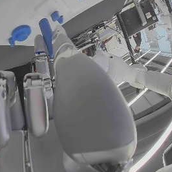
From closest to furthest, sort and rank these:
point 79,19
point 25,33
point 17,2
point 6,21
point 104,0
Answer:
point 17,2 < point 6,21 < point 25,33 < point 104,0 < point 79,19

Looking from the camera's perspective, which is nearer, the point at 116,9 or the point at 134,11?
the point at 116,9

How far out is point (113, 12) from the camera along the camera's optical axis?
1.577ft

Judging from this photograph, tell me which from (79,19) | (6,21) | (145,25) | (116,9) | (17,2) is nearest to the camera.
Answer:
(17,2)

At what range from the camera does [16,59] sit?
1.238ft

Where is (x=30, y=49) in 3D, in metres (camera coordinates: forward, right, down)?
(0.385, -0.295, -0.148)

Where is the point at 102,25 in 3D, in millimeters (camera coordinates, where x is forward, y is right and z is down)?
(601, 144, -366)

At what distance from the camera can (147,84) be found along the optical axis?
0.445m

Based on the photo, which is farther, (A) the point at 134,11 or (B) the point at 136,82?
(A) the point at 134,11

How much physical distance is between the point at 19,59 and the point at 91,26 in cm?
52.5

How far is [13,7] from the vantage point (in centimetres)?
10.1

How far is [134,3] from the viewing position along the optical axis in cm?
95.2

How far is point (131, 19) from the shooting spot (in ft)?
3.628

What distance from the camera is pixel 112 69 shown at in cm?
37.8

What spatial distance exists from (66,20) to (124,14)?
1.316 m

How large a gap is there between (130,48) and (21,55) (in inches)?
28.77

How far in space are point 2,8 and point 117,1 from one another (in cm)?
45.9

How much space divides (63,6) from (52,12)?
3.4 cm

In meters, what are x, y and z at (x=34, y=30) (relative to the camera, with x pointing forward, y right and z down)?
(0.226, -0.168, -0.143)

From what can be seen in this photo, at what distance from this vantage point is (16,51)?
29.5cm

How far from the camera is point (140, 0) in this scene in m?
0.958

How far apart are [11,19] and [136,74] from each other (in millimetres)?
577

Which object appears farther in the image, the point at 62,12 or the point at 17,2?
the point at 62,12
